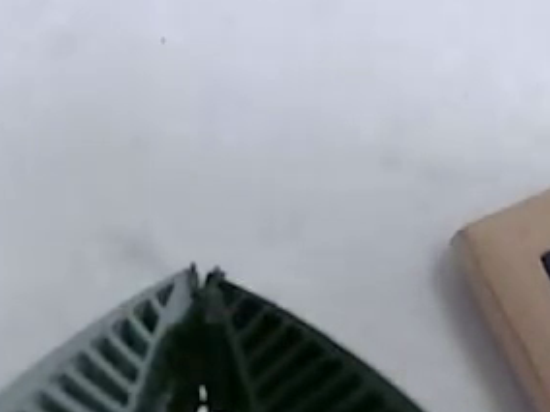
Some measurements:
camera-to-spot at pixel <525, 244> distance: 15.7 centimeters
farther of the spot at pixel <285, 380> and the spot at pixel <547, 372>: The spot at pixel <547, 372>
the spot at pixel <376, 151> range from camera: 16.6 centimeters
